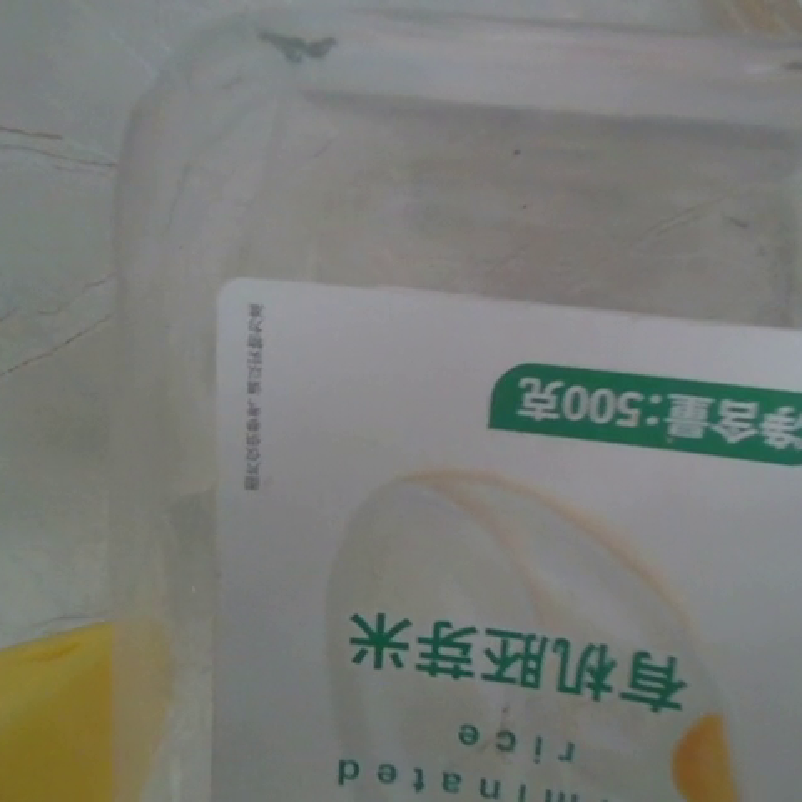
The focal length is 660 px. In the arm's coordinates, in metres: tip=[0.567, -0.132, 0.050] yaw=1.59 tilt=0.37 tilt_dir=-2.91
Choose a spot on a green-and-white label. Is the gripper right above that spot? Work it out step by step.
Green-and-white label: pixel (545, 550)
Where the gripper would land: (505, 588)
Error right in the image ≈ 0.006 m
Error up in the image ≈ 0.025 m
Image right, in the arm's axes = (cos(yaw), sin(yaw)) = (cos(1.59), sin(1.59)) = (-0.019, 1.000)
Image up, in the arm's axes = (-sin(yaw), cos(yaw)) = (-1.000, -0.019)
Move = error right · image right + error up · image up = 0.006 · (-0.019, 1.000) + 0.025 · (-1.000, -0.019) = (-0.025, 0.006) m
Target = tip + move = (0.567, -0.132) + (-0.025, 0.006) = (0.542, -0.126) m
Length of the move = √((-0.025)² + 0.006²) = 0.026 m
Lined up (within 0.02 m)? 0.026 ≥ 0.02, so no
